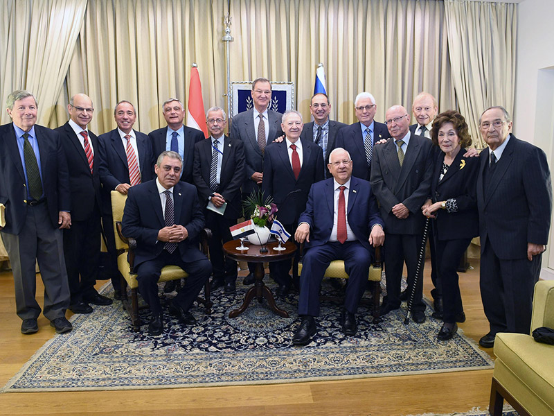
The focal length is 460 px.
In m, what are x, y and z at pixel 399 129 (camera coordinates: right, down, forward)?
(1.01, -0.64, 3.75)

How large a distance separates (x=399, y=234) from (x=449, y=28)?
11.2ft

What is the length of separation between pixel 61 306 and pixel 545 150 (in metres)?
5.46

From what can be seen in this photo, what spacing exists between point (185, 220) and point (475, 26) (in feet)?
14.8

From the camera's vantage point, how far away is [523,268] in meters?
3.11

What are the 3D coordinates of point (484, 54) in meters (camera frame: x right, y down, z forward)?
(2.64, -1.95, 5.84)

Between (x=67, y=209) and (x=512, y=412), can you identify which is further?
(x=67, y=209)

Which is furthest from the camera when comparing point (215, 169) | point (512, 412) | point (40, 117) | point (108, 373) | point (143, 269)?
point (40, 117)

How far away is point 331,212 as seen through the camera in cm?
388

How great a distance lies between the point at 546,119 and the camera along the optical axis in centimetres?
539

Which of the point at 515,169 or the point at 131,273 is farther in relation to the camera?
the point at 131,273

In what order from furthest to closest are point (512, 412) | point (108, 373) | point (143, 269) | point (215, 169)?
point (215, 169), point (143, 269), point (108, 373), point (512, 412)

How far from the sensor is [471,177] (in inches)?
134

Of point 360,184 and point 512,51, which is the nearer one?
point 360,184

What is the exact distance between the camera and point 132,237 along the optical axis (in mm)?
3686

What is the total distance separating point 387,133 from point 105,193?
2753 mm

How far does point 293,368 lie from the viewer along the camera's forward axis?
3.11 m

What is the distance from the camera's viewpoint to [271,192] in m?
4.32

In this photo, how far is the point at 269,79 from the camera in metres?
5.78

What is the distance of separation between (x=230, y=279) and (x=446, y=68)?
392cm

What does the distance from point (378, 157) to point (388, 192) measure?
1.09 ft

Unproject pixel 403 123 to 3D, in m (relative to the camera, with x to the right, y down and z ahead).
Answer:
(1.03, -0.69, 3.74)

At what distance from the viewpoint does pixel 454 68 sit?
5859mm
